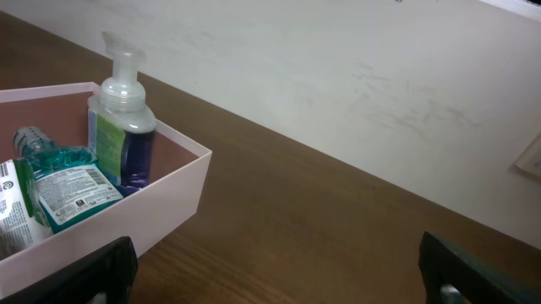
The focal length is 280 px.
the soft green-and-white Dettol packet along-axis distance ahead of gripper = 0.088 metres
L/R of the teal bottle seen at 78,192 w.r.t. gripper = Left
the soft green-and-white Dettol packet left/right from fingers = 0.181 metres left
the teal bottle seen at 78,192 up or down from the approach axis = Down
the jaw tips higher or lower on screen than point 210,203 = Lower
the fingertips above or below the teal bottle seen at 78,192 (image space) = Below
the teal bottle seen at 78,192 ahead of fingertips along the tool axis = 0.143 metres
